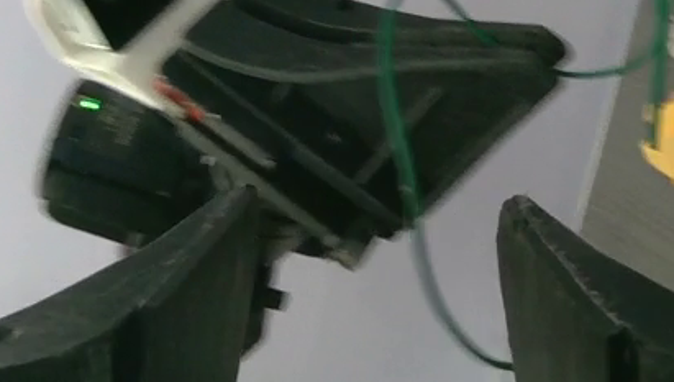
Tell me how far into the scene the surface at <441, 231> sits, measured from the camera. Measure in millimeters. Approx. 856 mm.
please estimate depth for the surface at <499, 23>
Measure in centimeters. Approx. 19.7 cm.
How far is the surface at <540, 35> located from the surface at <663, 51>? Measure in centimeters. Approx. 53.1 cm.
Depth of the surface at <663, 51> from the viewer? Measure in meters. Approx. 0.645 m.
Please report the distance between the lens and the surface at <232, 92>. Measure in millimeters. Approx. 239 mm.
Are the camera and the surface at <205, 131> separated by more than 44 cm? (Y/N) N.
